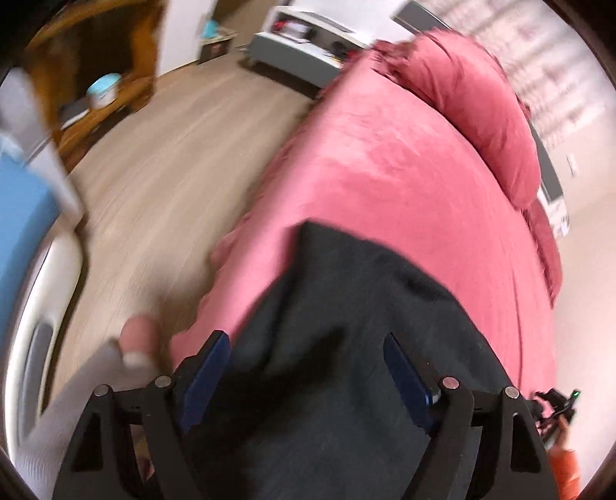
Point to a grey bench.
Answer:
(292,54)

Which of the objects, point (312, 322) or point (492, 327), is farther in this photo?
point (492, 327)

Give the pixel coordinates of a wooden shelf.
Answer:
(122,104)

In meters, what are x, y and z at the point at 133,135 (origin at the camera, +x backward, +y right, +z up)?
(-0.601, -0.639, 0.485)

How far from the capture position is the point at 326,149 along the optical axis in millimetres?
254

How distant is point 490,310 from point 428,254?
178mm

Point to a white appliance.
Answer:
(42,308)

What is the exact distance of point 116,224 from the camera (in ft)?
1.68

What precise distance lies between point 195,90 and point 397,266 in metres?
1.19

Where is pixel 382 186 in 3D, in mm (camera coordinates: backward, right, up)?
(-263, 94, 97)

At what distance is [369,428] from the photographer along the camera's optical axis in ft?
0.45

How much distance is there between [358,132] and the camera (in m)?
0.29

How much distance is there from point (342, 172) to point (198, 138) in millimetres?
743

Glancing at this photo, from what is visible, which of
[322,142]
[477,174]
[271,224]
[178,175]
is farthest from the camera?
[178,175]

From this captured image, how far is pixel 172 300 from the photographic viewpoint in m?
0.54

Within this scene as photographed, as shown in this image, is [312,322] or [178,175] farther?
[178,175]

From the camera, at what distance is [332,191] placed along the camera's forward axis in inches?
9.01

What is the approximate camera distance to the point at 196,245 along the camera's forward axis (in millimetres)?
610

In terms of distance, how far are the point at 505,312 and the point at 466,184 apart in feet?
0.93

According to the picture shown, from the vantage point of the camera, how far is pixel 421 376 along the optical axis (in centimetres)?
7.2
